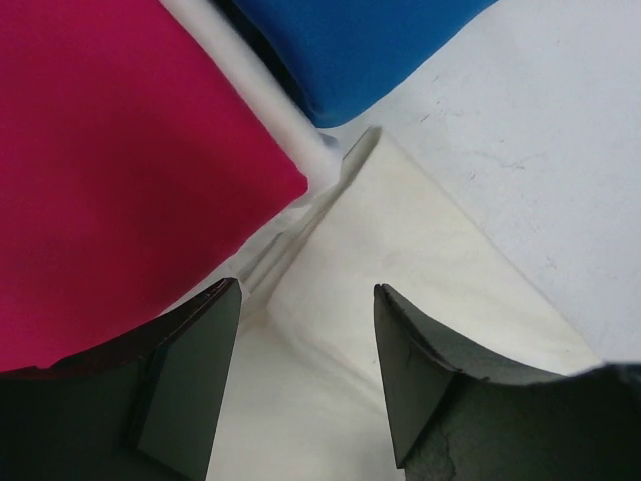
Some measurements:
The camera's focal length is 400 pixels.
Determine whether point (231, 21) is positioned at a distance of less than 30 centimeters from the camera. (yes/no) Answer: Yes.
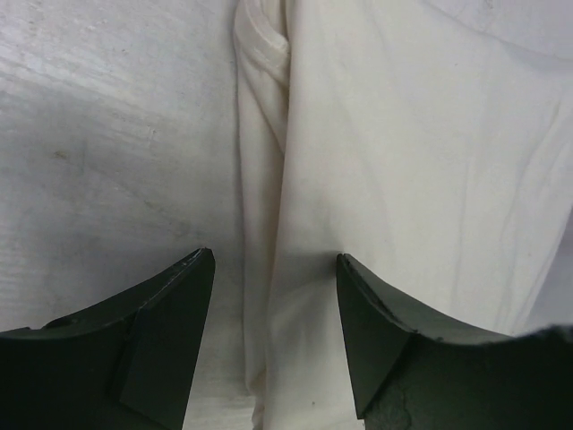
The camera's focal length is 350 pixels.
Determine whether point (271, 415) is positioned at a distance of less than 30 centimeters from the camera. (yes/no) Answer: Yes.
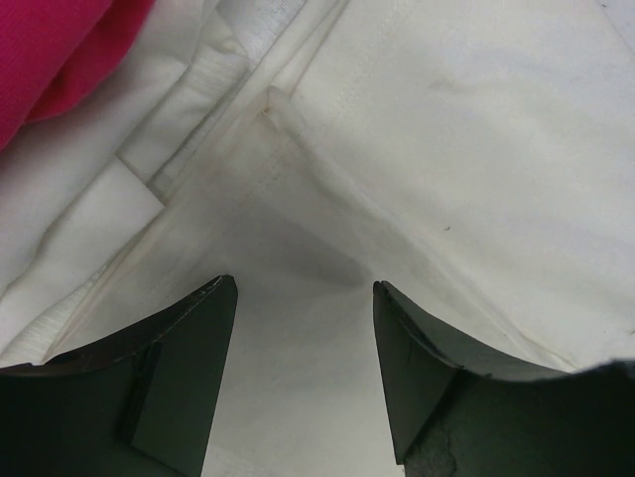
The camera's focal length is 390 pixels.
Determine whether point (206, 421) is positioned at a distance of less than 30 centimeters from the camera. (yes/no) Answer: Yes.
